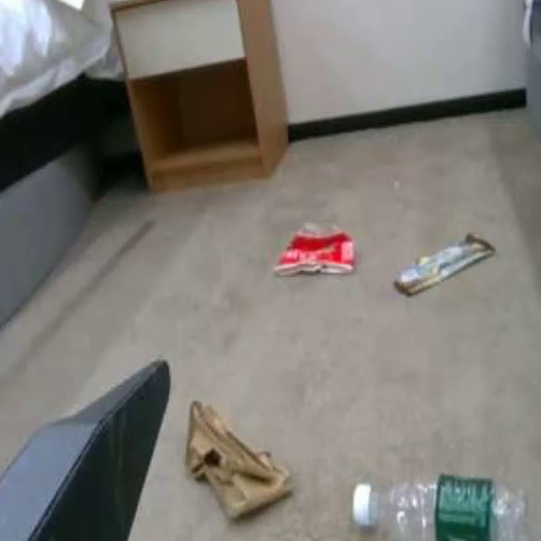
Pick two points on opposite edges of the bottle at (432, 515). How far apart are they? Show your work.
Real size ≈ 17.5 cm
Opposite edges: (353, 508), (526, 525)
Size in the image = sqrt((526 - 353)^2 + (525 - 508)^2) = 174 px
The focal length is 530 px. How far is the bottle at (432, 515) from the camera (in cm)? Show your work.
Distance = focal length * real size / size in the image = 530 * 17.5 / 174 = 53.3 cm
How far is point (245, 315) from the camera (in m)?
1.001
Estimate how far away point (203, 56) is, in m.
1.527
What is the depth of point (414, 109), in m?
1.830
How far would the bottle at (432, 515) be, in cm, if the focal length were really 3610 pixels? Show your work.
Distance = focal length * real size / size in the image = 3610 * 17.5 / 174 = 363.1 cm
